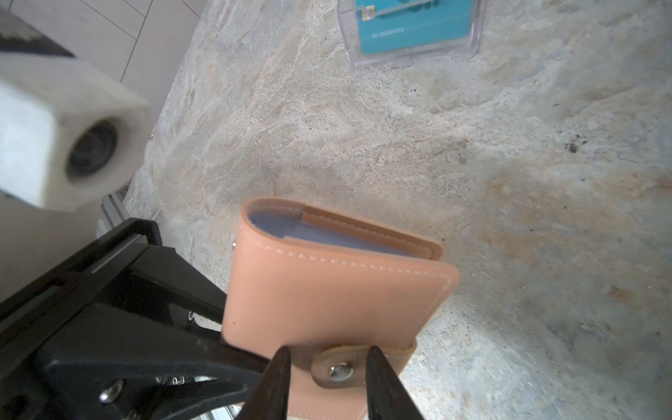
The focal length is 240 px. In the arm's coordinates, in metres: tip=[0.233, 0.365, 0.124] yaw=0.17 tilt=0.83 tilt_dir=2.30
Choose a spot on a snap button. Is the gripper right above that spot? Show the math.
Snap button: pixel (340, 371)
Spot straight below the gripper: (321, 361)
Error right in the image: about 0.006 m
Error up in the image: about -0.003 m
Image right, in the arm's axes = (cos(yaw), sin(yaw)) = (cos(0.17), sin(0.17)) = (0.986, 0.169)
Image up, in the arm's axes = (-sin(yaw), cos(yaw)) = (-0.169, 0.986)
Move = error right * image right + error up * image up = 0.006 * (0.986, 0.169) + (-0.003) * (-0.169, 0.986) = (0.006, -0.002) m
Target = tip + move = (0.233, 0.365) + (0.006, -0.002) = (0.239, 0.363) m
Distance to move = sqrt(0.006^2 + (-0.002)^2) = 0.006 m
Lined up (within 0.02 m)? 0.006 < 0.02, so yes
